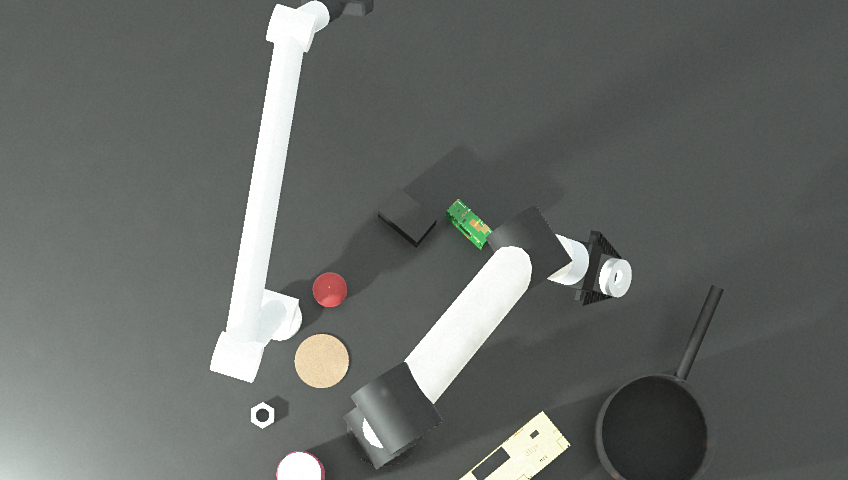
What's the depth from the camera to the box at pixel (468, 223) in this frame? 3.14 m
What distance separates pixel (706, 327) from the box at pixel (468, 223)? 0.44 m
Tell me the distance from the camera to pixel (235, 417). 3.15 m
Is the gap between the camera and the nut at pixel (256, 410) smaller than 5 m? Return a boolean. true
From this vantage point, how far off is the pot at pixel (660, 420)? 3.16 m
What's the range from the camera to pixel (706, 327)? 3.06 m
